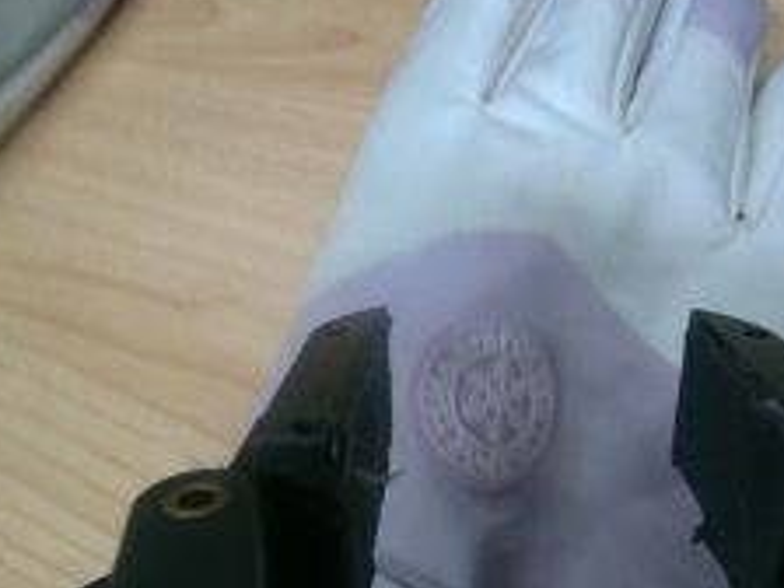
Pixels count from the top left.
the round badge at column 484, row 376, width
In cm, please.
2.1
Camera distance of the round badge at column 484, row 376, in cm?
12.0
